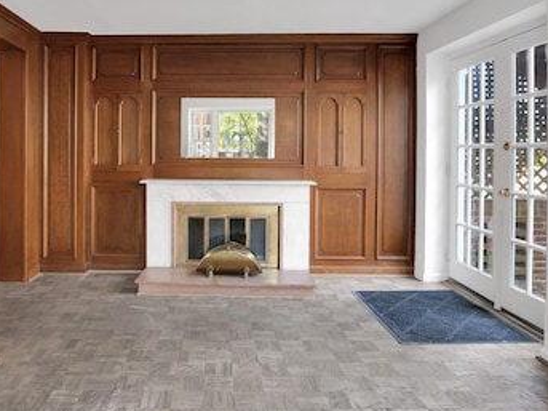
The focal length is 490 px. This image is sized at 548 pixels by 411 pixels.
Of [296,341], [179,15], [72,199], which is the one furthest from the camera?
[72,199]

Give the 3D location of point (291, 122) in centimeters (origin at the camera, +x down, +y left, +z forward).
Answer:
(-93, -18, 539)

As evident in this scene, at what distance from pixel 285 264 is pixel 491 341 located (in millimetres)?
2118

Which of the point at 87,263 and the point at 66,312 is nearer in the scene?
the point at 66,312

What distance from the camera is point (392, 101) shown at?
544cm

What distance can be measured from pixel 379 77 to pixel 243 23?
5.46 ft

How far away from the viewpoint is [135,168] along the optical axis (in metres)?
5.28

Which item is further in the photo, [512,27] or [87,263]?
[87,263]

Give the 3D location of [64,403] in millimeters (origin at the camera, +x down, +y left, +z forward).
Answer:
(1047, 1121, 2603)

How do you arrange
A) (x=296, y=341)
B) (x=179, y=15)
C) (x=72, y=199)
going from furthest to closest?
(x=72, y=199) → (x=179, y=15) → (x=296, y=341)

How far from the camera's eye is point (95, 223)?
5.34 meters

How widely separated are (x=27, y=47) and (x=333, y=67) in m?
3.25

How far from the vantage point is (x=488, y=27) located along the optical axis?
12.8 ft

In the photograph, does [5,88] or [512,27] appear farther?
[5,88]

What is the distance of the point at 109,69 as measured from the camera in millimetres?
5169

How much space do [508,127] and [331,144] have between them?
1.84m

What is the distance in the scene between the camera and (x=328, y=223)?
552 centimetres

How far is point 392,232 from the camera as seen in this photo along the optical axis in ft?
18.4

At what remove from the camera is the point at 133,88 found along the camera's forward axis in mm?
5200

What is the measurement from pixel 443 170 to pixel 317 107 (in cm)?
146

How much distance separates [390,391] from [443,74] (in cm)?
342

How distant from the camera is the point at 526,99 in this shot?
386 centimetres

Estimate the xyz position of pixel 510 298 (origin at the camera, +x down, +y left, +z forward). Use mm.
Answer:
(731, -1905, 4295)
